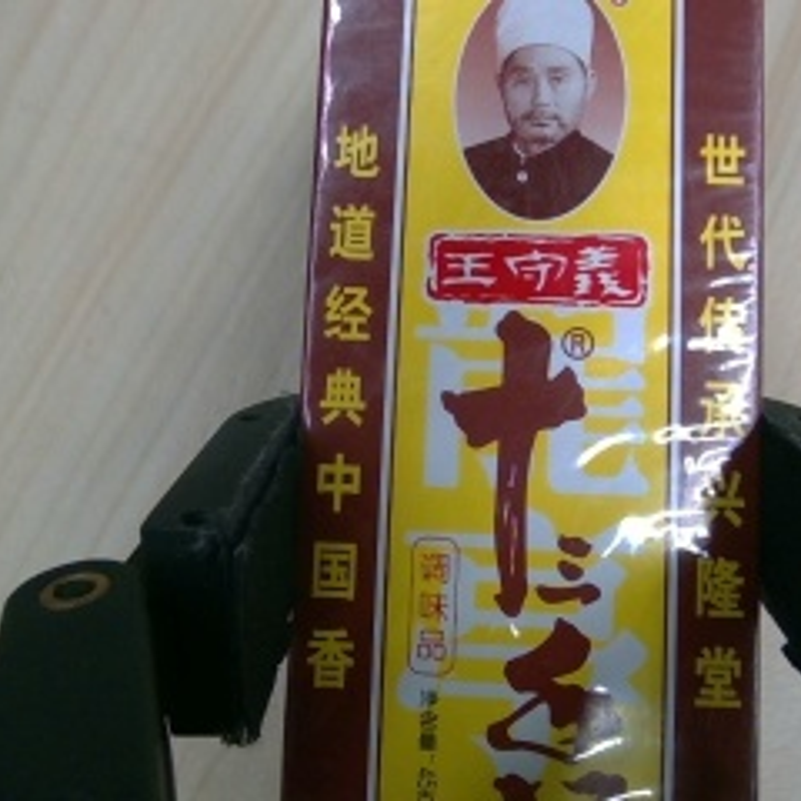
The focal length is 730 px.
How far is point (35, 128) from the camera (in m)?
0.158
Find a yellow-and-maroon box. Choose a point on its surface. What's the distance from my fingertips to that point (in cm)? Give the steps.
Where the fingertips would meet: pixel (519, 448), depth ≈ 11.4 cm
Yellow-and-maroon box: pixel (522, 659), depth ≈ 8.0 cm
Ahead = object depth − fingertip depth = 8.0 − 11.4 = -3.4 cm
Right of the fingertips ≈ -0.2 cm
Down from the fingertips ≈ 2.1 cm
Total distance = √(ahead² + right² + down²) = √((-3.4)² + (-0.2)² + 2.1²) = 4.0 cm
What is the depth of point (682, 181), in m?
0.083
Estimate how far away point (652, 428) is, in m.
0.081
